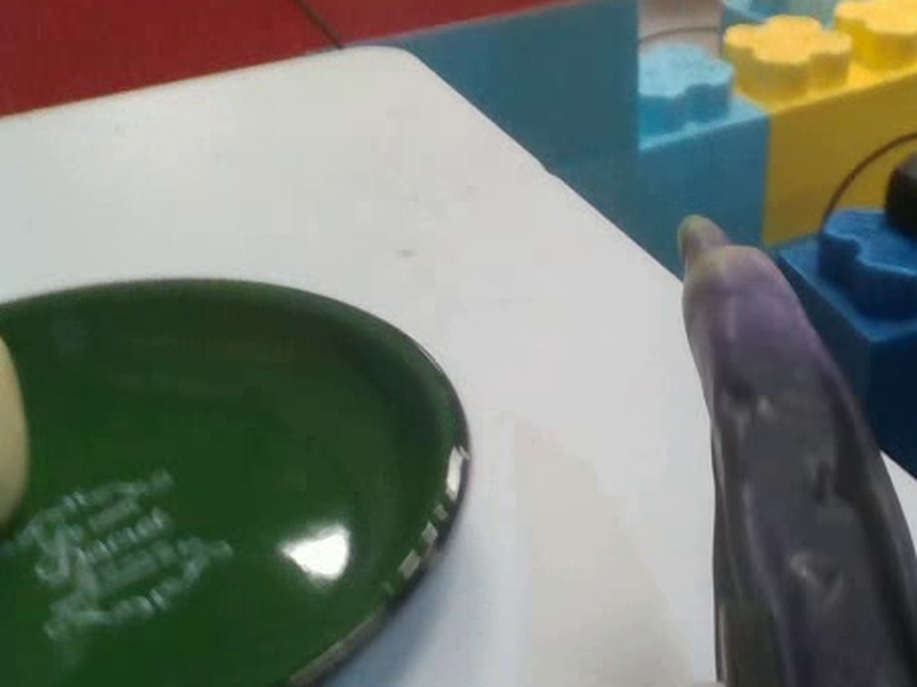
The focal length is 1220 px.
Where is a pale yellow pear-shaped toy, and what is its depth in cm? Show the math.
Pixel: (5, 403)
Edge pixels: (6, 345), (6, 522)
Size in pixels = 522 − 345 = 177 px
Actual size ≈ 5.2 cm
Depth = focal length × actual size / size in pixels = 1220 × 5.2 / 177 = 35.8 cm
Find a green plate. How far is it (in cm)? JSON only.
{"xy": [250, 450], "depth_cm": 40.0}
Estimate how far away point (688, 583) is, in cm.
35.9
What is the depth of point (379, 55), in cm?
66.9
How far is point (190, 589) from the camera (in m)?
0.351
